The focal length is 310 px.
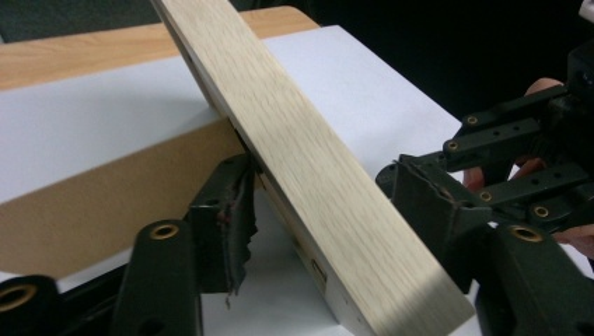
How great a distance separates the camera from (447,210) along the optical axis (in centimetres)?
7.3

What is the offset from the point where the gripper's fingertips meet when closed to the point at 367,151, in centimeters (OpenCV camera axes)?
(7.4, -2.7, 24.8)

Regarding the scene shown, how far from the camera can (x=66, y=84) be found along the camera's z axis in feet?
0.98

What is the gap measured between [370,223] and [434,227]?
0.071 ft

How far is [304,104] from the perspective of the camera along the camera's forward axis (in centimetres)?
8.7

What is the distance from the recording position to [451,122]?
1.491ft

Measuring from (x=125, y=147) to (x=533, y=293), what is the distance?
0.30 m

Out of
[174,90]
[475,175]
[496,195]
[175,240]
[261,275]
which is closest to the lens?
[175,240]

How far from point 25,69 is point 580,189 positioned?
0.47m

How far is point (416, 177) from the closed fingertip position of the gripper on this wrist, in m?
0.04

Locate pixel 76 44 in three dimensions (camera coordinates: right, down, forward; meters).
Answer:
(-0.265, -0.149, 0.362)

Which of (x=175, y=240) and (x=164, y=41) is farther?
(x=164, y=41)

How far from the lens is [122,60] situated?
1.202 ft

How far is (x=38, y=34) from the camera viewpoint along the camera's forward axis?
1.19m

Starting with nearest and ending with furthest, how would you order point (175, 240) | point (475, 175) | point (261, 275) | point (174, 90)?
point (175, 240)
point (475, 175)
point (261, 275)
point (174, 90)

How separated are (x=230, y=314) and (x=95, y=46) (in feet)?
1.17

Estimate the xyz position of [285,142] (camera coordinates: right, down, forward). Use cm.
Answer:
(-0.3, -0.7, 8.2)

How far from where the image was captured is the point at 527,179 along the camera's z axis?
0.15 meters

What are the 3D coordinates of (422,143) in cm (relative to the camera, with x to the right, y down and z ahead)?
(16.5, -3.3, 40.1)

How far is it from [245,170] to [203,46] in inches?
1.68

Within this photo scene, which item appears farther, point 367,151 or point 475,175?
point 367,151

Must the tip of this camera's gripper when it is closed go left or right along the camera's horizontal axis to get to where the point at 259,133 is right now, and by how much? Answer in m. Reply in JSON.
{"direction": "left", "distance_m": 0.020}

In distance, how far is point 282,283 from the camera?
23.9cm

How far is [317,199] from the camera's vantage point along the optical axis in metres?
0.07

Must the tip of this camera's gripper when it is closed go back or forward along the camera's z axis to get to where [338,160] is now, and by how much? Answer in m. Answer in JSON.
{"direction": "back", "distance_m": 0.036}

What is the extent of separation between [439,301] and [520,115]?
0.16 metres

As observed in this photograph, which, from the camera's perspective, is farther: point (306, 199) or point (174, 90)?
point (174, 90)
